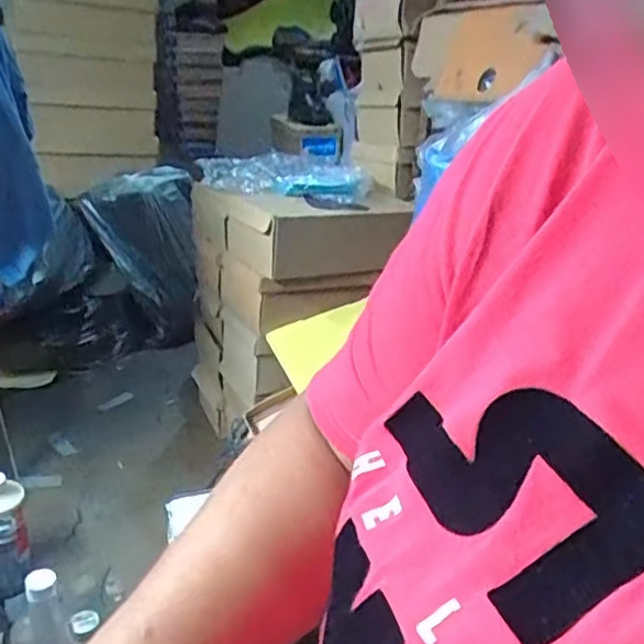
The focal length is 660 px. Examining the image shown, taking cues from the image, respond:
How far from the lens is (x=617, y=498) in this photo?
0.542 ft

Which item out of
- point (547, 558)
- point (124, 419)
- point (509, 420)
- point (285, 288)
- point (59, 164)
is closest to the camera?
point (547, 558)

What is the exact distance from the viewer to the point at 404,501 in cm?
20.1

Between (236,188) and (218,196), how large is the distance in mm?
55

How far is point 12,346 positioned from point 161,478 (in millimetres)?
478

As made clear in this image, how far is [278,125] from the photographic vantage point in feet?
7.372

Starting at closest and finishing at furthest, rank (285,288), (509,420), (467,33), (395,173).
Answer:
(509,420)
(467,33)
(285,288)
(395,173)

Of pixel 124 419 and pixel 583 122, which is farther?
pixel 124 419

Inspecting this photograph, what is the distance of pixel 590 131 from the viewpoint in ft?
0.691

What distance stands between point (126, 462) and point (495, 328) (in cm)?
112.5

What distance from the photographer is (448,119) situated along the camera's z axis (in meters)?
1.146

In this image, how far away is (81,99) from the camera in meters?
1.619

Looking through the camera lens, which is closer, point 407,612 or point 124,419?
point 407,612

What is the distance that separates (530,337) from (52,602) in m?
0.722

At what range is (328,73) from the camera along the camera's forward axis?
247.0 centimetres

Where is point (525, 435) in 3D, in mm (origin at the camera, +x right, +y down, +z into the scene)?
(59, 33, 189)

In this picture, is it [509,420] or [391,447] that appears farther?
[391,447]

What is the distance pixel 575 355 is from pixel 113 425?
1.314m

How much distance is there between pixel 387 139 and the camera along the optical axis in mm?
1266

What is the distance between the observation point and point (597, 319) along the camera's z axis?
18.8cm

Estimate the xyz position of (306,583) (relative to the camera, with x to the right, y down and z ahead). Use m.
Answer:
(-0.007, 0.123, 0.309)

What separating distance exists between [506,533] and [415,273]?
130mm

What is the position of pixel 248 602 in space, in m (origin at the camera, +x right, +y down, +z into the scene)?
(-0.033, 0.127, 0.298)
